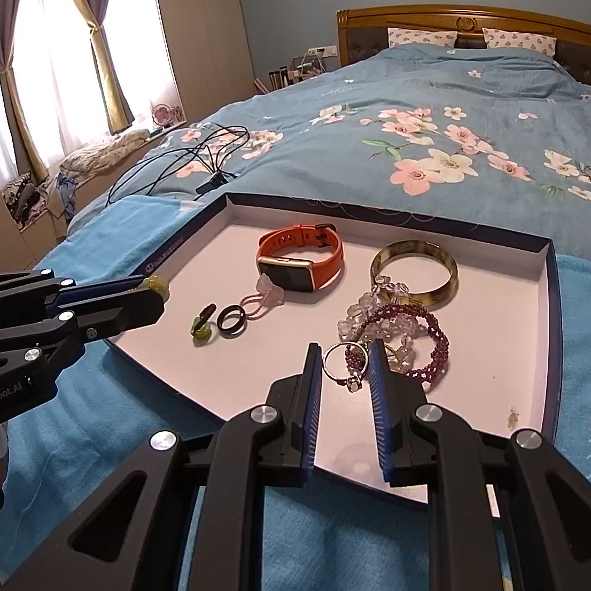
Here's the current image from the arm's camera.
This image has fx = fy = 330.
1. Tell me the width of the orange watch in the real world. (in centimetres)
6.2 centimeters
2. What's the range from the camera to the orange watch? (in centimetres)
22.5 centimeters
